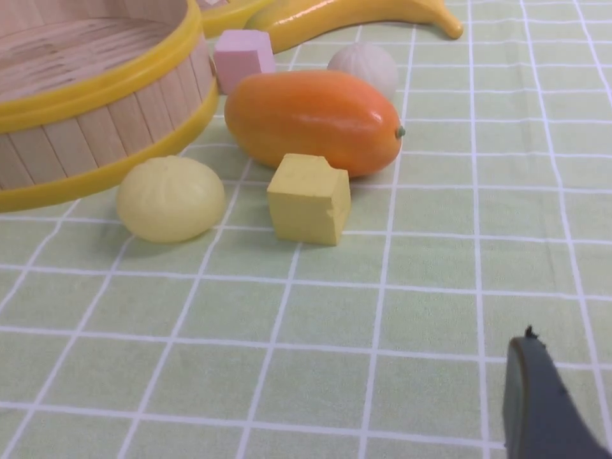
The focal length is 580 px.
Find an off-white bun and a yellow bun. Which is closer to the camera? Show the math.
Off-white bun: at (361, 59), depth ≈ 38.1 cm
Yellow bun: at (171, 189), depth ≈ 30.8 cm
Depths: 30.8 < 38.1
Closer to the camera: yellow bun
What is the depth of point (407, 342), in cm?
26.4
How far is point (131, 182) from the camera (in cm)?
31.2
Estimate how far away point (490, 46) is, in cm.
44.4
